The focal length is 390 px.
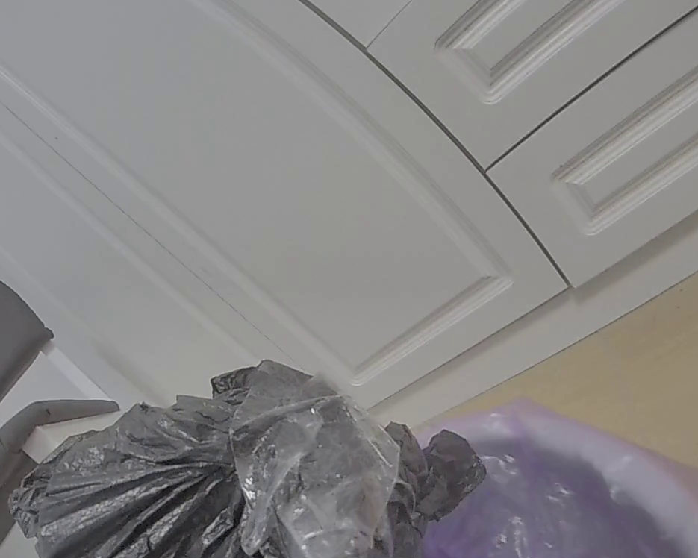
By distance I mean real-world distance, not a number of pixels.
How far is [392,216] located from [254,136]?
0.655 ft

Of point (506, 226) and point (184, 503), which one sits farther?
point (506, 226)

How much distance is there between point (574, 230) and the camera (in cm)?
42.7

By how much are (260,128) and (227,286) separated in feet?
0.81

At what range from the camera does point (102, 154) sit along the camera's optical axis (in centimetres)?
54.7

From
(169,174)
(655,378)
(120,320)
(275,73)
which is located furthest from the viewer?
(120,320)

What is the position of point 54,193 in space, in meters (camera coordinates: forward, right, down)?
(0.605, -0.520, -0.183)

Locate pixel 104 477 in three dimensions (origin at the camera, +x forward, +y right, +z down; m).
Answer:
(0.076, -0.061, 0.045)

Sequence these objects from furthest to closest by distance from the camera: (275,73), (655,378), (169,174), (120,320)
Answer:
1. (120,320)
2. (169,174)
3. (275,73)
4. (655,378)

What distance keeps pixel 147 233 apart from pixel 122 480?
59.9 centimetres

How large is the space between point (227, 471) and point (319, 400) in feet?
0.09

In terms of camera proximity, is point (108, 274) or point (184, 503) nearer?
point (184, 503)

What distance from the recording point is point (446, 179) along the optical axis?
1.476ft

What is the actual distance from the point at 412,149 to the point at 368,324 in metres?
0.25

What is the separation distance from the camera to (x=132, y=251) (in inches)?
24.32

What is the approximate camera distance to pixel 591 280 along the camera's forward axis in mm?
450

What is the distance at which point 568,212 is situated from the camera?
0.42m

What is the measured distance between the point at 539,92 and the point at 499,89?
41 mm

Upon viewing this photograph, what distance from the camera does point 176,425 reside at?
0.281 ft

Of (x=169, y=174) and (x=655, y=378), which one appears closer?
(x=655, y=378)

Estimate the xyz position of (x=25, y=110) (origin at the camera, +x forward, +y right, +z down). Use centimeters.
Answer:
(54.2, -54.1, -32.7)

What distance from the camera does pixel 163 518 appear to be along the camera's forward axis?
0.07m

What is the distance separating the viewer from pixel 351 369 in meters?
0.61
